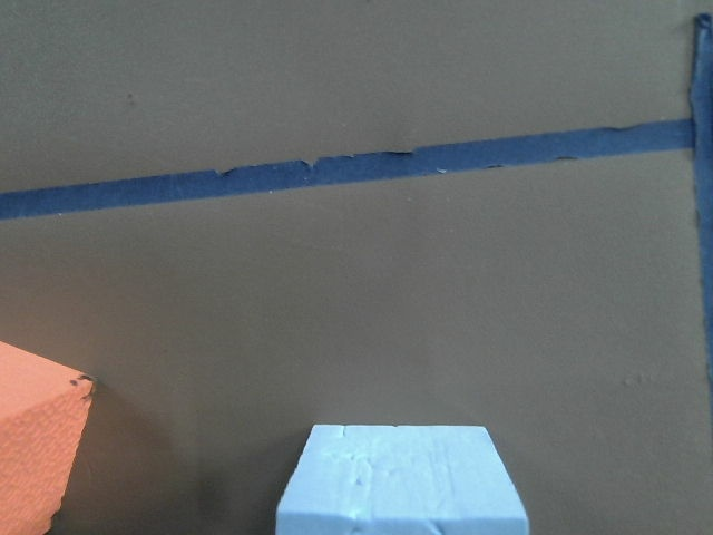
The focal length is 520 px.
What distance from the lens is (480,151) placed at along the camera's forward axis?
6.96 inches

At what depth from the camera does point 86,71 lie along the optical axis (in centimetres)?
18.4

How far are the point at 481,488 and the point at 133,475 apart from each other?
0.424ft

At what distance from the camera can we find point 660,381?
0.177 m

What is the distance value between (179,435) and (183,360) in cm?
2.8

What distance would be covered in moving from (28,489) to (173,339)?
0.211 ft

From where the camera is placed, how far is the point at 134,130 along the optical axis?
7.24 inches

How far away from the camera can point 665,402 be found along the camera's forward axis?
17.7 centimetres

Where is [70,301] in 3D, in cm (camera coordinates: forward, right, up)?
(18.9, -10.4, -1.1)

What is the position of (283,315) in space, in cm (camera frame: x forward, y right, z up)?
(18.4, -2.6, -1.6)

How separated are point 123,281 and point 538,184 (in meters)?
0.150

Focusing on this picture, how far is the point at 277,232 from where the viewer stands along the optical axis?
183 millimetres

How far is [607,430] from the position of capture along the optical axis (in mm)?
179

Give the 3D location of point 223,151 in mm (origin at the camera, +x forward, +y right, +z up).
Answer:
(182, -47, 42)

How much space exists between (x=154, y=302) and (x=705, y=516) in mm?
208

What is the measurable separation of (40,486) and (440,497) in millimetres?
136

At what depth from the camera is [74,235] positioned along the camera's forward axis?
18.7 centimetres

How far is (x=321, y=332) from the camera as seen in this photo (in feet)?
0.603
